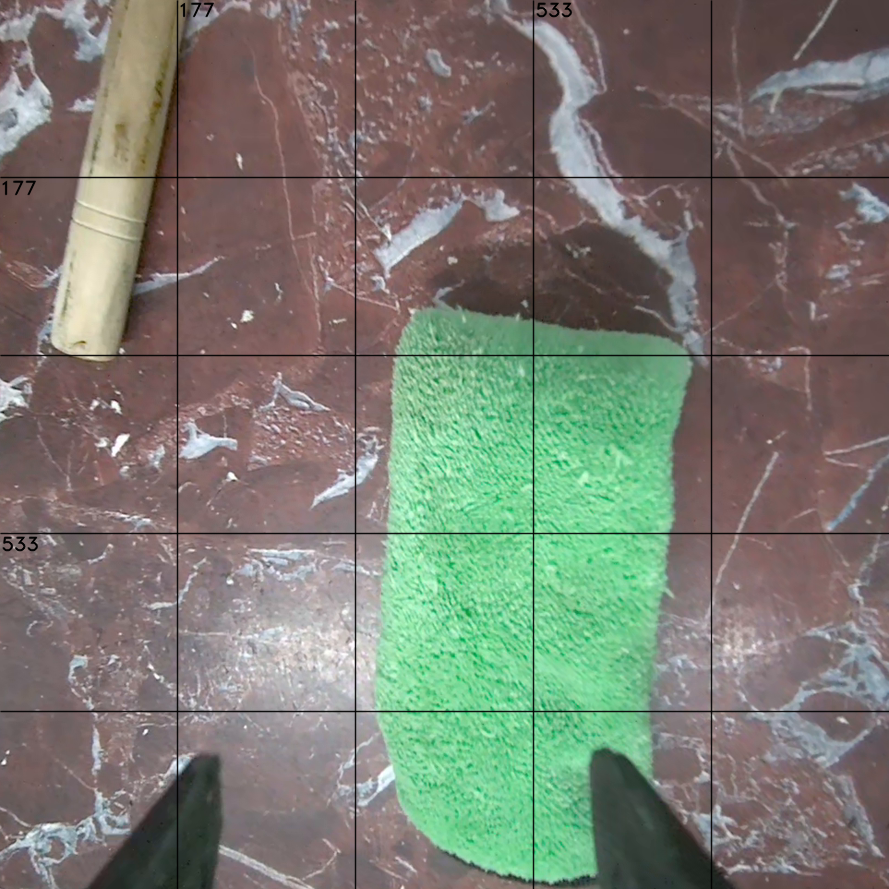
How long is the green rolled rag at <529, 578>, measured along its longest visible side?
Roughly 15.9cm at its longest.

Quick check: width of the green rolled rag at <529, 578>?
I'd estimate 7.8cm.

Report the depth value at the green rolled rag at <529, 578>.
Its depth is about 16.7cm.

